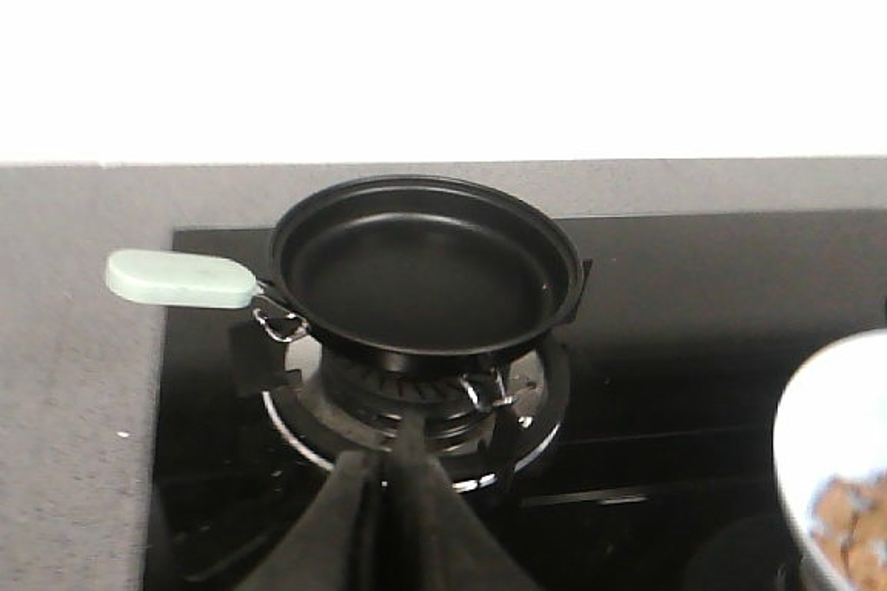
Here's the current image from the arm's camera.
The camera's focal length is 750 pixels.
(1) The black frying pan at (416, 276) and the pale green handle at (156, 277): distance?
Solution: 15.3 centimeters.
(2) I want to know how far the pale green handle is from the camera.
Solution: 31.9 centimeters.
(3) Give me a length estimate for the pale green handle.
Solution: 6.4 centimeters.
